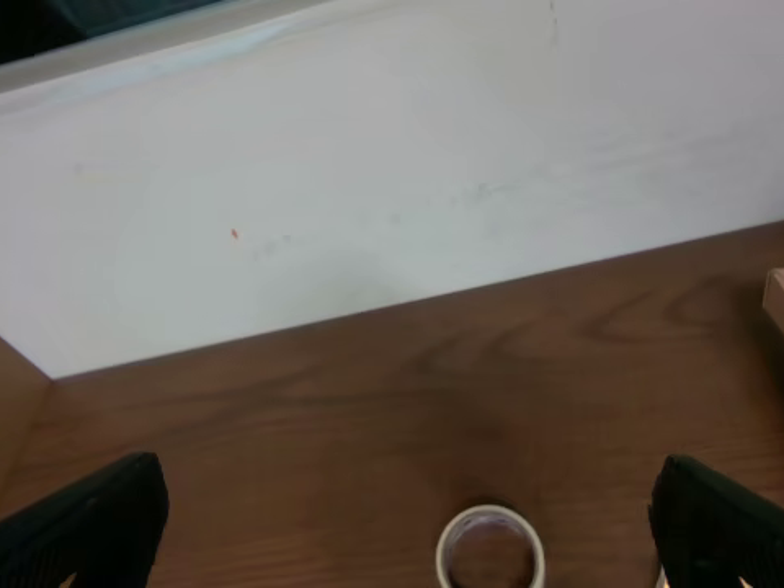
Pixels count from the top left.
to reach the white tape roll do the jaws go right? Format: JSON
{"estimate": true}
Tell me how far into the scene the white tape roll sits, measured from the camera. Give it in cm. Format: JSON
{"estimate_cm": 47.7}
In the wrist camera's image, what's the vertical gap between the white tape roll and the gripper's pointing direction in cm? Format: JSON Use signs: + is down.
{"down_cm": 31.7}
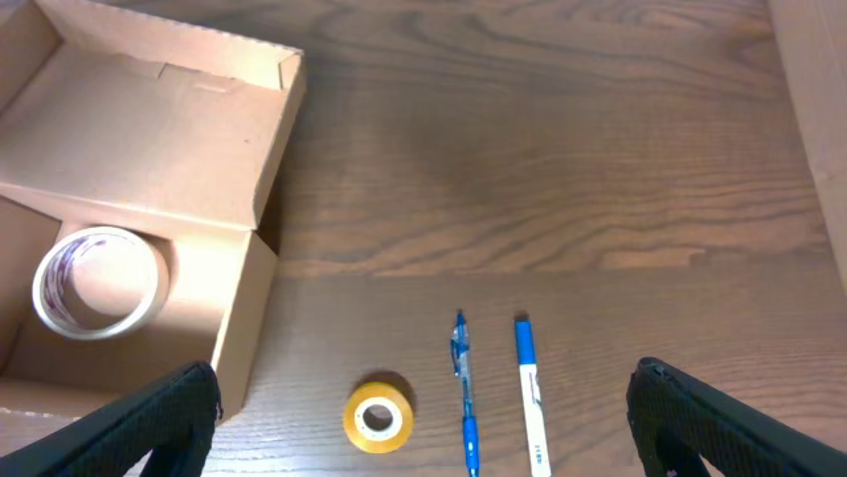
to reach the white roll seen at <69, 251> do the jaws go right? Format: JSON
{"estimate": false}
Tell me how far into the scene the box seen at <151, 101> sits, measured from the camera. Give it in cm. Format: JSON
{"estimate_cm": 32.5}
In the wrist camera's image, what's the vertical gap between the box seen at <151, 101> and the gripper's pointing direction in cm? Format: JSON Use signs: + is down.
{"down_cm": -3.0}
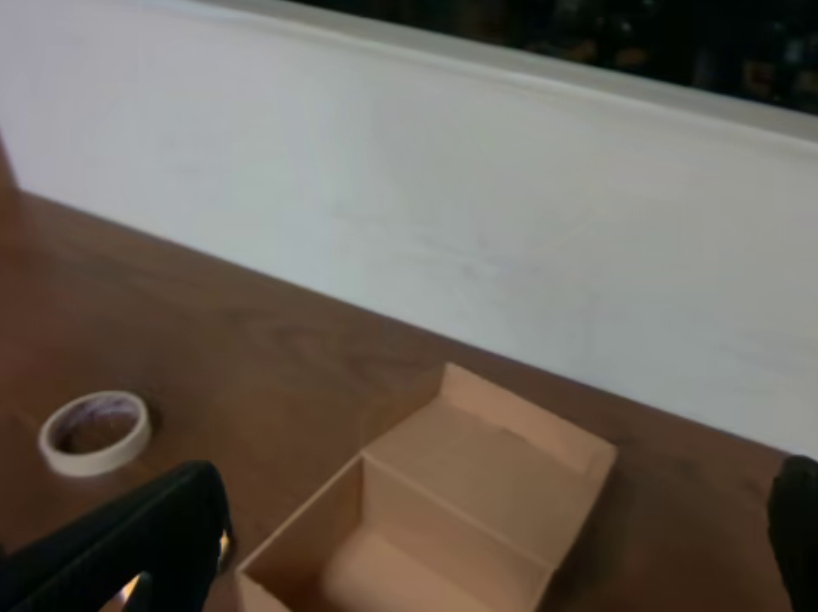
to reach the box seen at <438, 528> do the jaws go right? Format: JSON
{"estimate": false}
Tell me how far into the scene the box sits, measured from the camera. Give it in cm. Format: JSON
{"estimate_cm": 47.8}
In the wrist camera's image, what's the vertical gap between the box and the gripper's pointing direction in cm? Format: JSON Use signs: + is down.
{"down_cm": 30.6}
